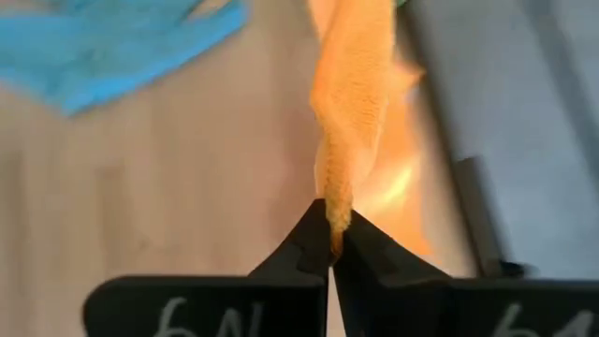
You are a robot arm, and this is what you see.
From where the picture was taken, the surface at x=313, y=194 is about 45.6 cm away.
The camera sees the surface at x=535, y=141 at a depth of 49.2 cm.
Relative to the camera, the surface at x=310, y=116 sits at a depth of 47.5 cm.
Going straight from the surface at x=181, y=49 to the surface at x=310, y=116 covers 22.7 cm.
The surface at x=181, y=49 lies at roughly 47.3 cm from the camera.
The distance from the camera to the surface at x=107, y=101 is 45.4 cm.
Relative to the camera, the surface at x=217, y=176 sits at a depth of 44.9 cm.
